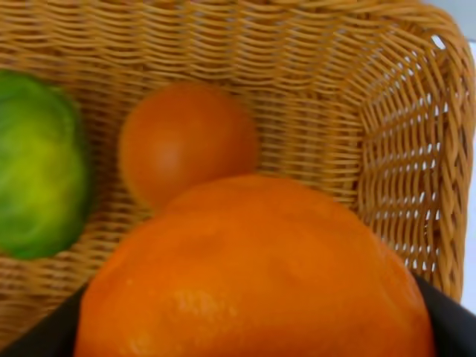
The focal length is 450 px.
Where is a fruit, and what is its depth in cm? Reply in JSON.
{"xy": [45, 166], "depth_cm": 18.8}
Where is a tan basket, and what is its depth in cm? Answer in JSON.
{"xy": [358, 87], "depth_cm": 25.3}
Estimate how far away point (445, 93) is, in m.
0.21
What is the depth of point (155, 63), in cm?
24.4
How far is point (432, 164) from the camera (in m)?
0.21
